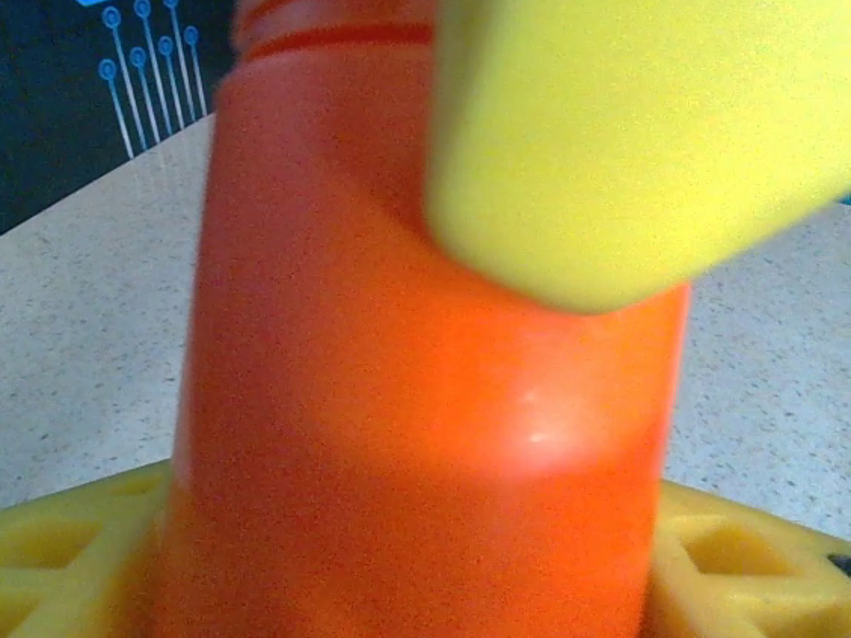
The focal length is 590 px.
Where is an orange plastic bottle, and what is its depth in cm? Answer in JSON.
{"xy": [420, 453], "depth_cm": 4.3}
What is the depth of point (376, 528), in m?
0.04
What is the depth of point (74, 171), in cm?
50.6
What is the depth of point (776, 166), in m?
0.03
